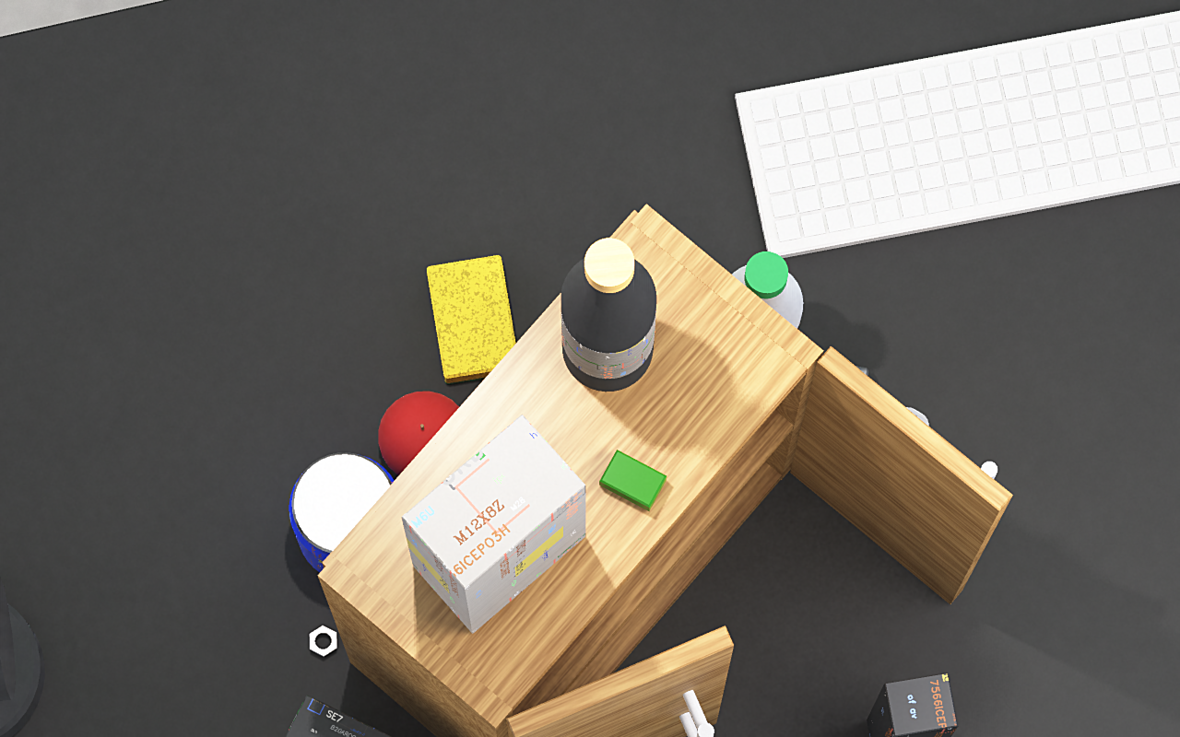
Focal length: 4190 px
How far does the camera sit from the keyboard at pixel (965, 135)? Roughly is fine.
10 ft
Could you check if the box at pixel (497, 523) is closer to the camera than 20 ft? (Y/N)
Y
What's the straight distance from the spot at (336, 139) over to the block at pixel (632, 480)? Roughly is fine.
2 ft
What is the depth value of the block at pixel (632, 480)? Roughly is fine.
9 ft
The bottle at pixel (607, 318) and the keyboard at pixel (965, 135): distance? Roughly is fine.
2 ft
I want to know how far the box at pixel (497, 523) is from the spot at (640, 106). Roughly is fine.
2 ft
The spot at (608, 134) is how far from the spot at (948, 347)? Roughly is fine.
1 ft
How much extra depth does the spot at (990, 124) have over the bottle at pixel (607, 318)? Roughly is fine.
2 ft
